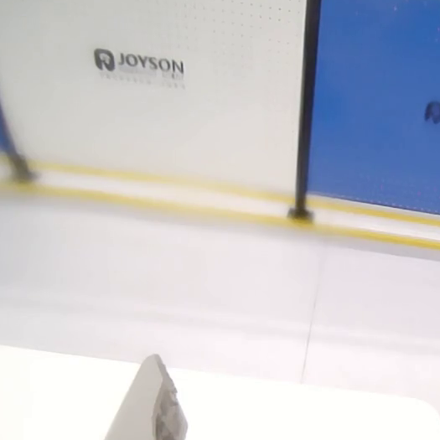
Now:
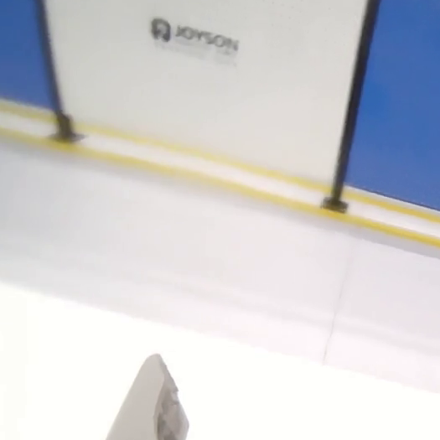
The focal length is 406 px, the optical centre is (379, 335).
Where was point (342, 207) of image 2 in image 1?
[308, 216]
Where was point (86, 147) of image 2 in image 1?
[44, 186]
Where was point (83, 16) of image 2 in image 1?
[25, 54]
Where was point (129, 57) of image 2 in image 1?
[77, 90]
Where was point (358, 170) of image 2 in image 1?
[319, 177]
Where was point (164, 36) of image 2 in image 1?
[108, 65]
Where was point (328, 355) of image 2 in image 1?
[308, 367]
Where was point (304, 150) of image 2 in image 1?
[264, 164]
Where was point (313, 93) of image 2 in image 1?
[266, 106]
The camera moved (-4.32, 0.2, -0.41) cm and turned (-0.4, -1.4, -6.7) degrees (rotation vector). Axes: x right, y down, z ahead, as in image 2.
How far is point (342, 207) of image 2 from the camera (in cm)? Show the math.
Same point in image 1: (308, 216)
Lens distortion: small
Without the rotation = (308, 216) rotated by (0.4, 1.4, 6.7) degrees = (333, 206)
Disparity in x = 333 - 342 = -9 px, too small to triangulate
Estimated depth ≈ 213.9 cm
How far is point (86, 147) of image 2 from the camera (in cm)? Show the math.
Same point in image 1: (44, 186)
Lens distortion: too large to triangulate
Estimated depth ≈ 200.7 cm
